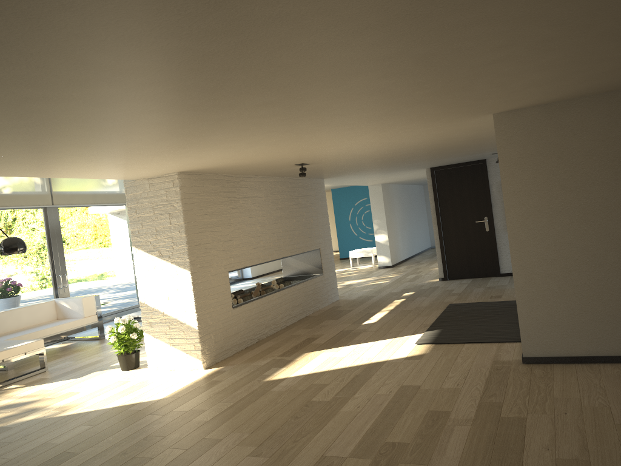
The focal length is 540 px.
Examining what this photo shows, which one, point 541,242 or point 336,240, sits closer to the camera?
point 541,242

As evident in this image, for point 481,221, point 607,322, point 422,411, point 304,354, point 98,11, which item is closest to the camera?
point 98,11

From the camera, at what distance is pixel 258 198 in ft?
21.8

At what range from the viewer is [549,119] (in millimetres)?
3994

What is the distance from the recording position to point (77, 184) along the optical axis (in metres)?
9.19

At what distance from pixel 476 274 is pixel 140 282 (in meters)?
5.74

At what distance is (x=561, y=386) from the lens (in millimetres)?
3591

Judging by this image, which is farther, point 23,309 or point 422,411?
point 23,309

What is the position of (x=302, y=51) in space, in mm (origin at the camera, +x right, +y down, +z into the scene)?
(-31, -661, 2036)

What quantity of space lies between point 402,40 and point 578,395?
2.60 metres

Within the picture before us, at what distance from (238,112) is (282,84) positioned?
541 mm

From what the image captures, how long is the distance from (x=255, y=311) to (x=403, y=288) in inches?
136

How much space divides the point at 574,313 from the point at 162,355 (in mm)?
3822

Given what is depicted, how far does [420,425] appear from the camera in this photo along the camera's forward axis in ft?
10.7

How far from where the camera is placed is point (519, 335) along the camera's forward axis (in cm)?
499

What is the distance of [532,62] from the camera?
8.76 feet

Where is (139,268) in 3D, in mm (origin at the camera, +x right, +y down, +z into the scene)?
(-1747, 434, 5502)

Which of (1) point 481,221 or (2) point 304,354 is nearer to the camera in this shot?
(2) point 304,354

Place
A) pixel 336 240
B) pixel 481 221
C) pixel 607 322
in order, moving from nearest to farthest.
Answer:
pixel 607 322
pixel 481 221
pixel 336 240

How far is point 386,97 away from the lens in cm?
305

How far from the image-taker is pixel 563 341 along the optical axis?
159 inches

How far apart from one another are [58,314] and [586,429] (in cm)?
703

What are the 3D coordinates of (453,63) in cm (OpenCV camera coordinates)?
(66, -75, 250)
